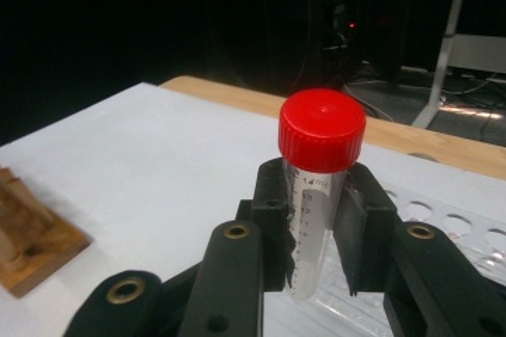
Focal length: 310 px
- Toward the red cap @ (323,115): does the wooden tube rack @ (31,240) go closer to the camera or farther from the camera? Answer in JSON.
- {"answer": "closer"}
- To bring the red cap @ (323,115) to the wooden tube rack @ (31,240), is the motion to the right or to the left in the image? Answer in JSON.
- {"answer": "left"}
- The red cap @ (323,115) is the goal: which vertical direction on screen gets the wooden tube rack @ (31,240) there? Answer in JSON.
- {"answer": "up"}
